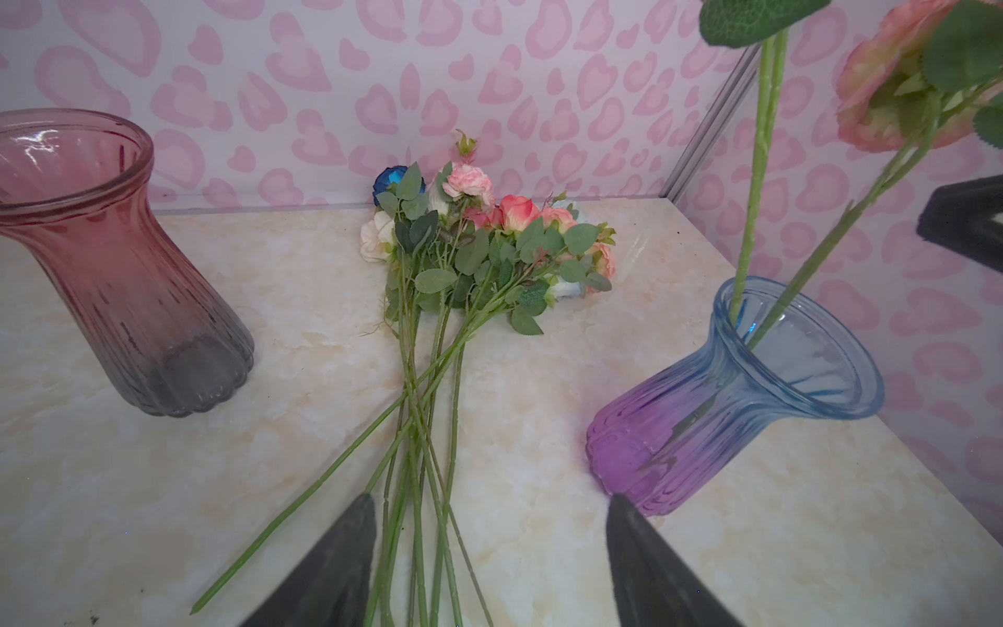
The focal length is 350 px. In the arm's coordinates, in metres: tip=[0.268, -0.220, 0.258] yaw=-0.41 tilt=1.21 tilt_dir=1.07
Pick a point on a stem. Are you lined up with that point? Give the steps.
Stem: pixel (768, 96)
Going straight down, the gripper lands at: (418, 607)
Gap right in the image ≈ 0.118 m
Gap up in the image ≈ 0.148 m
Image right, in the arm's axes = (cos(yaw), sin(yaw)) = (cos(-0.41), sin(-0.41)) = (0.917, -0.399)
Image up, in the arm's axes = (-sin(yaw), cos(yaw)) = (0.399, 0.917)
Move = gap right × image right + gap up × image up = 0.118 × (0.917, -0.399) + 0.148 × (0.399, 0.917) = (0.167, 0.089) m
Goal = tip + move = (0.268, -0.220) + (0.167, 0.089) = (0.435, -0.131) m
Length of the move = √(0.167² + 0.089²) = 0.189 m
Lined up (within 0.02 m)? 0.189 ≥ 0.02, so no
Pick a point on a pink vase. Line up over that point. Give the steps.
Pink vase: pixel (168, 338)
Going straight down, the gripper lands at: (418, 607)
Gap right in the image ≈ -0.212 m
Gap up in the image ≈ 0.146 m
Image right, in the arm's axes = (cos(yaw), sin(yaw)) = (cos(-0.41), sin(-0.41)) = (0.917, -0.399)
Image up, in the arm's axes = (-sin(yaw), cos(yaw)) = (0.399, 0.917)
Move = gap right × image right + gap up × image up = -0.212 × (0.917, -0.399) + 0.146 × (0.399, 0.917) = (-0.136, 0.218) m
Goal = tip + move = (0.268, -0.220) + (-0.136, 0.218) = (0.132, -0.002) m
Length of the move = √((-0.136)² + 0.218²) = 0.257 m
Lined up already (within 0.02 m)? 0.257 ≥ 0.02, so no
